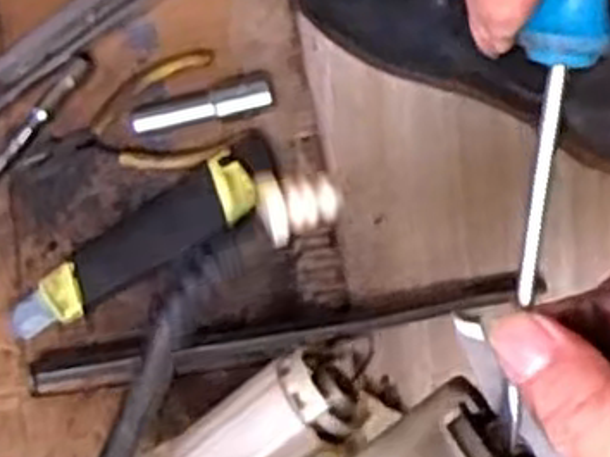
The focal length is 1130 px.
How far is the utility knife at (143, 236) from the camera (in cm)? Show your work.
Opposite edges: (10, 326), (274, 159)
True span parallel to the image plane ≈ 16.5 cm
Apparent span = √((274 − 10)² + (326 − 159)²) = 312 px
Distance from the camera = focal length × true span / apparent span = 1130 × 16.5 / 312 = 59.8 cm
